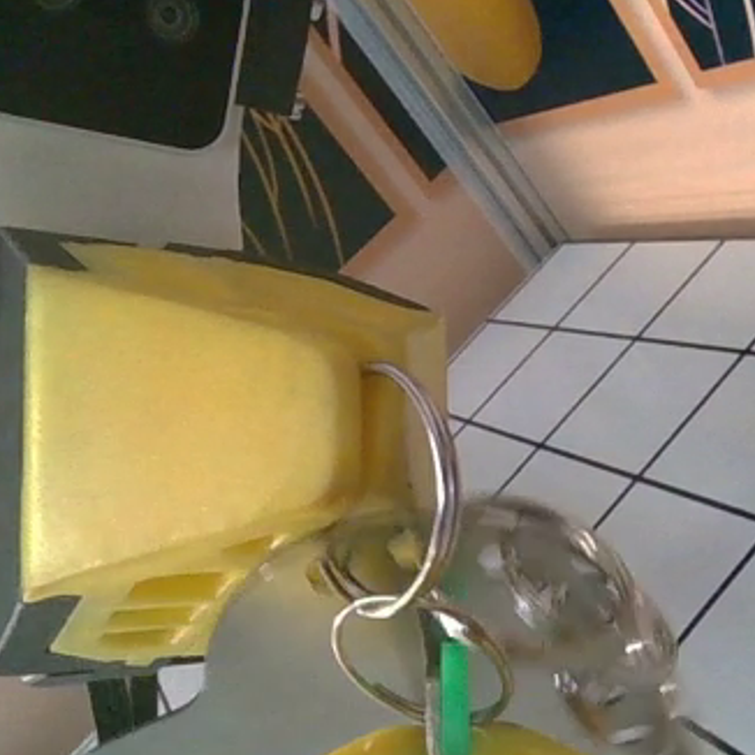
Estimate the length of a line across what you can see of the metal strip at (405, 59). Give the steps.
True size ≈ 4.9 cm
Endpoints: (383, 76), (431, 40)
Size in pixels = √((431 − 383)² + (76 − 40)²) = 60 px
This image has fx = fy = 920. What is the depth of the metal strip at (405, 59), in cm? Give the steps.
Distance from the camera = focal length × true size / size in pixels = 920 × 4.9 / 60 = 75.1 cm
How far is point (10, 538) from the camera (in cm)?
9.5
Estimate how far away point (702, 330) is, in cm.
57.3
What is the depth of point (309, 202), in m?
0.770
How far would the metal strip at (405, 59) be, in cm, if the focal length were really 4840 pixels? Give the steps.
Distance from the camera = focal length × true size / size in pixels = 4840 × 4.9 / 60 = 395.3 cm
